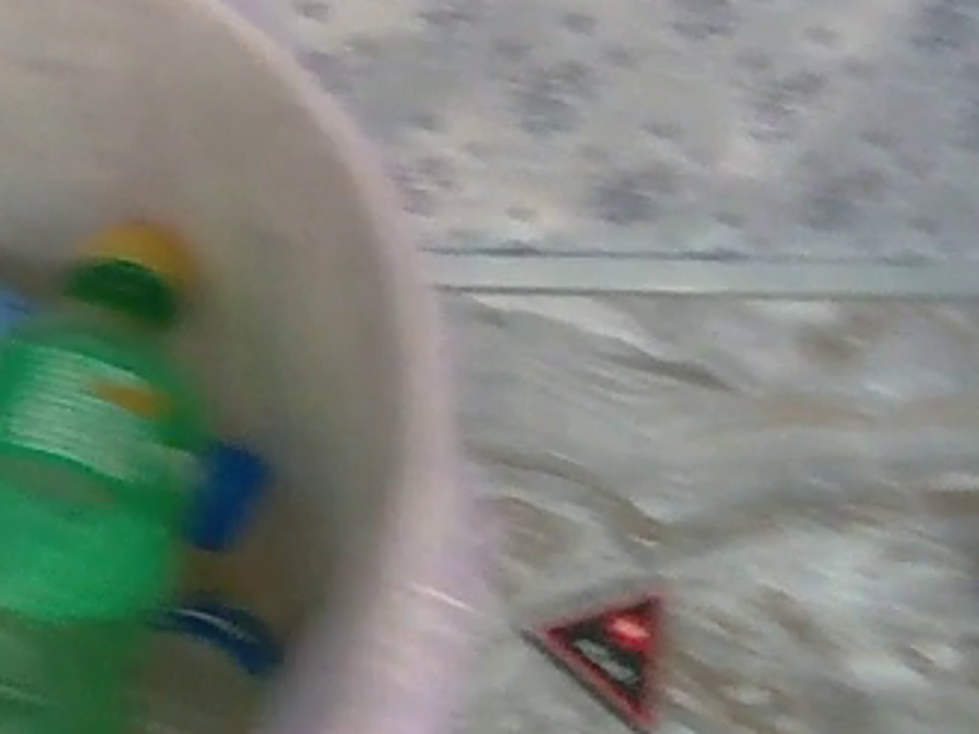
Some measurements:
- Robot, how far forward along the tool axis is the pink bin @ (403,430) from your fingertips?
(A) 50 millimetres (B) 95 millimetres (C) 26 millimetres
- (B) 95 millimetres
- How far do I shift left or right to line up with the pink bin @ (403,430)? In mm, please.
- 9 millimetres left.
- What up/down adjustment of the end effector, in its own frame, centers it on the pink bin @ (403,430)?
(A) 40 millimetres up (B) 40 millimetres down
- (B) 40 millimetres down
